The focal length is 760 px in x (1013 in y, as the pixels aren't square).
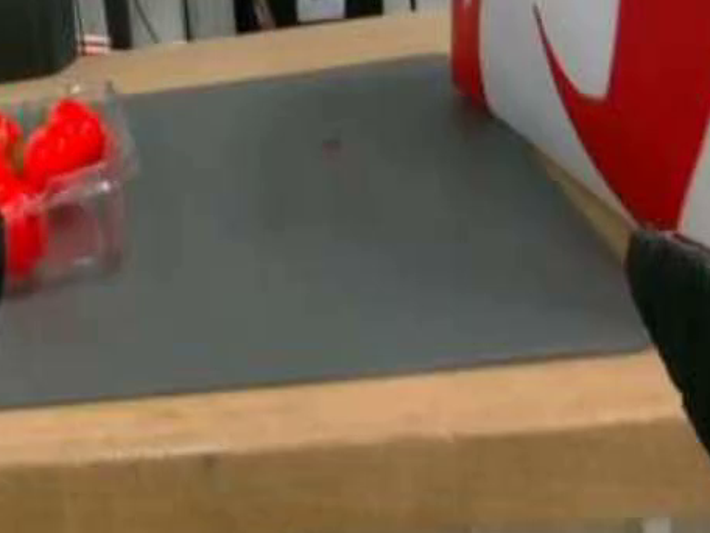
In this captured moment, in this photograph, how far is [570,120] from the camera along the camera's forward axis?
309 mm

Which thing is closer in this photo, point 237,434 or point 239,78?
point 237,434

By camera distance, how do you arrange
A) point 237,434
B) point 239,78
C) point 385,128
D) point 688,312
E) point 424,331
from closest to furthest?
1. point 688,312
2. point 237,434
3. point 424,331
4. point 385,128
5. point 239,78

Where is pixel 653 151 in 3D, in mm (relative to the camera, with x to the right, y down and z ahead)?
(93, -27, 251)

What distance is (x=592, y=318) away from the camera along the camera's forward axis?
22.8 centimetres

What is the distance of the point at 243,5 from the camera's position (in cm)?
270.1

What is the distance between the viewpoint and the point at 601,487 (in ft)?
0.63

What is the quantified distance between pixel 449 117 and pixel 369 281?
187mm

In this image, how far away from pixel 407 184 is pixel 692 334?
0.743 ft

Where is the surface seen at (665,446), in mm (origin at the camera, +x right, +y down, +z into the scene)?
(72, 31, 191)

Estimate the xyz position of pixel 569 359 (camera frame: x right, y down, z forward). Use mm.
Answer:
(56, 18, 212)

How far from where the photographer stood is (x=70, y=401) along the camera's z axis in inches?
8.17

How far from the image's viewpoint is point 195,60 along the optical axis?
27.94 inches

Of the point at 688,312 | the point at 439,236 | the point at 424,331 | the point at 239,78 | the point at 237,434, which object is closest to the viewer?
the point at 688,312

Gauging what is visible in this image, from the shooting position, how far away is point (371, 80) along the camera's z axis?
52.8 cm

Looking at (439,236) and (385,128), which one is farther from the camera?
(385,128)

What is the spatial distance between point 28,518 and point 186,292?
8.6 centimetres

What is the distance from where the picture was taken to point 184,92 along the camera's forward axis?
22.27 inches

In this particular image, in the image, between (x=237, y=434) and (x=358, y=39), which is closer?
(x=237, y=434)

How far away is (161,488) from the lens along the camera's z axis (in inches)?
7.45

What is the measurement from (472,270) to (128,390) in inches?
4.65

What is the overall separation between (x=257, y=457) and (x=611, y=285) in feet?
0.39

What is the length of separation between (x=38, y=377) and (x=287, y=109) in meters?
0.28
